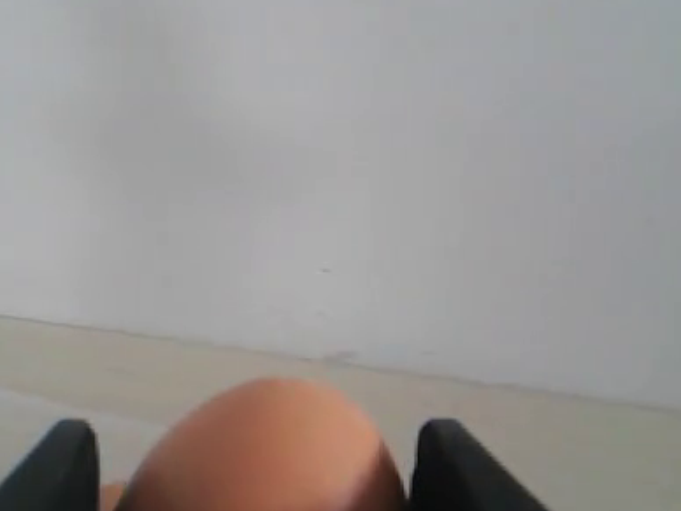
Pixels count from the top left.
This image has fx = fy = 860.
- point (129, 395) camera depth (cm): 54
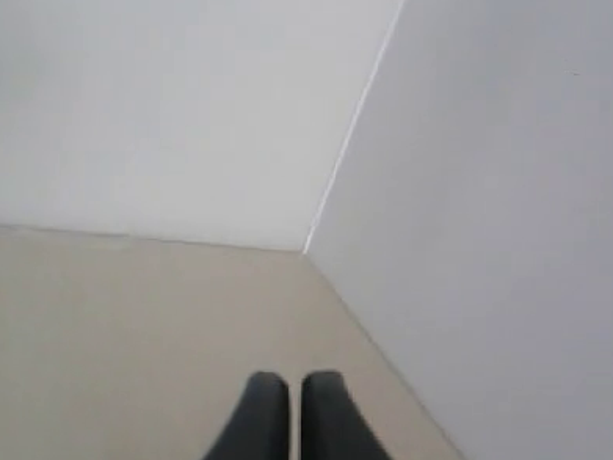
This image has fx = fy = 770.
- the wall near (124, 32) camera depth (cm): 73
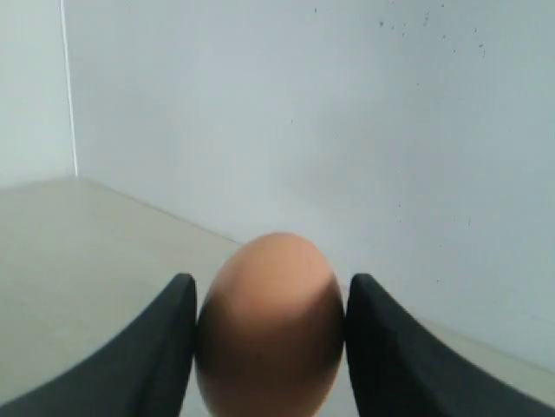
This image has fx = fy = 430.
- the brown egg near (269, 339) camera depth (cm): 10
